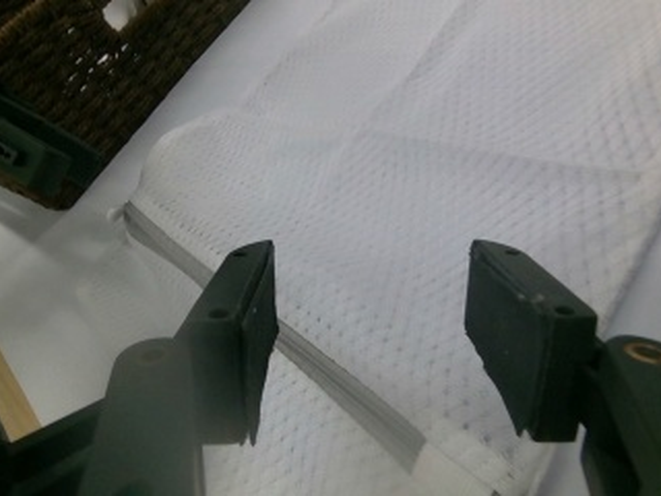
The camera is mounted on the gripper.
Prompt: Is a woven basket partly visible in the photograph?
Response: Yes, it is.

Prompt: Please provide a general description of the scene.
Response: A white mesh fabric item with a grey zipper lies on a pale surface, beneath the two dark jaws of a gripper. Part of a dark brown woven basket is visible in the upper left corner.

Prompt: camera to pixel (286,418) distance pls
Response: 0.18 m

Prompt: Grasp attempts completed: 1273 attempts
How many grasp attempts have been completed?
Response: A total of 1273 grasp attempts have been completed.

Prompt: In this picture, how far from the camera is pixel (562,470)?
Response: 0.13 m

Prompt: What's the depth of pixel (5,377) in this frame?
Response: 0.30 m

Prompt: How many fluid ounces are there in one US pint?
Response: 16 US fluid ounces.

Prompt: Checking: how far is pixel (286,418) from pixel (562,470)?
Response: 0.10 m

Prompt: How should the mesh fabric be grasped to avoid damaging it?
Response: Gently, without snagging the mesh.

